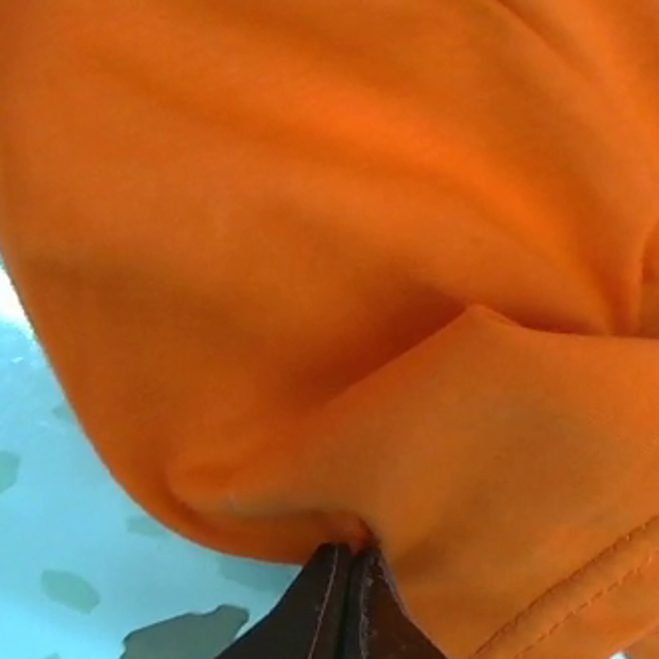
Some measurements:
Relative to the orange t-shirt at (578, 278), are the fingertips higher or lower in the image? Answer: Lower.
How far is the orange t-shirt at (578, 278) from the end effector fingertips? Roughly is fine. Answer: 7 cm.
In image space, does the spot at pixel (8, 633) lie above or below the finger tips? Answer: Below.
